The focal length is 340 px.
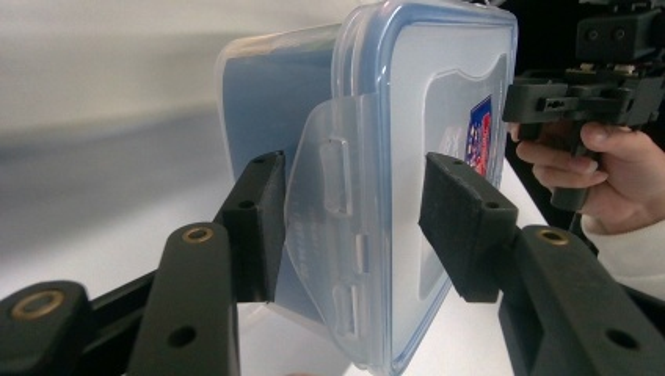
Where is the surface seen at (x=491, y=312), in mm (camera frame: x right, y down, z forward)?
(154, 120, 327)

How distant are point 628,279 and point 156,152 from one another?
376mm

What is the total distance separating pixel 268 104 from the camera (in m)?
0.115

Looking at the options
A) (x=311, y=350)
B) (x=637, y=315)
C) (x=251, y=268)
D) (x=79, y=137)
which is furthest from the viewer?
(x=311, y=350)

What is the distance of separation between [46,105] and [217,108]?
3.33 inches

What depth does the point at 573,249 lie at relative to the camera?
0.220 ft

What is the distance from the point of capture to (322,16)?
31.1 centimetres

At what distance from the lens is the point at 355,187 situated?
99 mm

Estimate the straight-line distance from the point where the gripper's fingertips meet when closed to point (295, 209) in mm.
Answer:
23

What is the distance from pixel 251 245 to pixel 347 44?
0.059m

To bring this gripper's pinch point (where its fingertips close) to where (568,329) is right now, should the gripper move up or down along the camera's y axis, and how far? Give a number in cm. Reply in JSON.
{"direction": "down", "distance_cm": 1.9}

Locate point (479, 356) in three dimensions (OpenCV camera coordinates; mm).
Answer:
(122, 140, 282)

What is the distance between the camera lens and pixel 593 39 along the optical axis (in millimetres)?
244

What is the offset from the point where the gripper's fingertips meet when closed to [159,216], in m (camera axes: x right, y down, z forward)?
(-0.089, 0.011, 0.044)

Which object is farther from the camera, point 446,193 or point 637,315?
point 446,193

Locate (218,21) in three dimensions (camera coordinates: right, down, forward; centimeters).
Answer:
(-7.4, -10.9, 22.1)

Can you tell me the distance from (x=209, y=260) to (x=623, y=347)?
0.067 meters

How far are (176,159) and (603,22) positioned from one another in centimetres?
29.3

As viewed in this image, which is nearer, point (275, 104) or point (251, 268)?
point (251, 268)

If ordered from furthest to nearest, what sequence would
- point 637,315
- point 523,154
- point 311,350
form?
1. point 523,154
2. point 311,350
3. point 637,315

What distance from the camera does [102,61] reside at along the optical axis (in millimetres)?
158

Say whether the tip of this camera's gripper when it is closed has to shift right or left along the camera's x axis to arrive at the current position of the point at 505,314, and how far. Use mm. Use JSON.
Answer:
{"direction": "right", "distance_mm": 28}

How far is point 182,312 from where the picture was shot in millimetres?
52

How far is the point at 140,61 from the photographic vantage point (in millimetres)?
171

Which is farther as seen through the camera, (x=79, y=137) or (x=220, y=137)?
(x=220, y=137)

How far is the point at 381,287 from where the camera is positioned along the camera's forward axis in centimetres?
10.6

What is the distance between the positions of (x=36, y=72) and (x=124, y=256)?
8.2 cm
